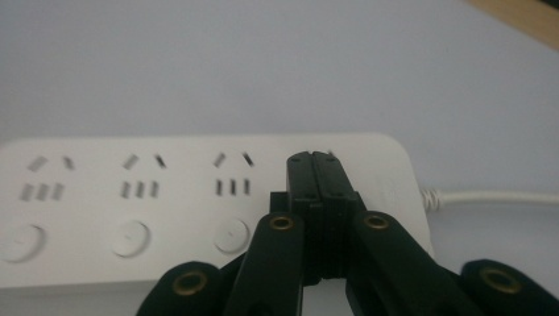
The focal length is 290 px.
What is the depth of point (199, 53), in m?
0.215
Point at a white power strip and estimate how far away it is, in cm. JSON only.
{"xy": [123, 207], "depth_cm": 12.5}
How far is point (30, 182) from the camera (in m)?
0.129
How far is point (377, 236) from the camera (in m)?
0.065
